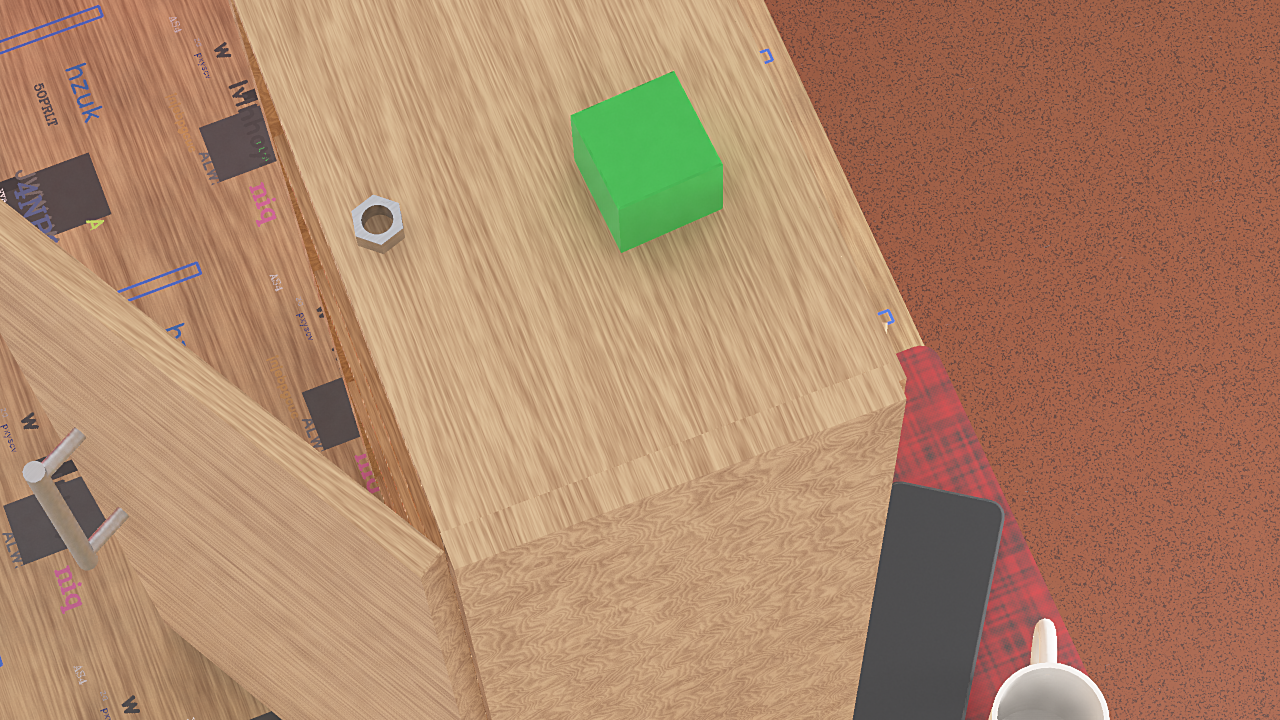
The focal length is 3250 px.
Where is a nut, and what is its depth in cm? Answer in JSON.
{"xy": [372, 210], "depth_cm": 130.5}
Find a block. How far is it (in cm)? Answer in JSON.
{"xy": [647, 161], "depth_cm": 126.7}
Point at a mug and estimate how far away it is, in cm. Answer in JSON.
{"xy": [1048, 687], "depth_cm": 187.4}
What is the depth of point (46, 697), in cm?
194.1
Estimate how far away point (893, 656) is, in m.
1.931
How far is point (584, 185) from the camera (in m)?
1.313
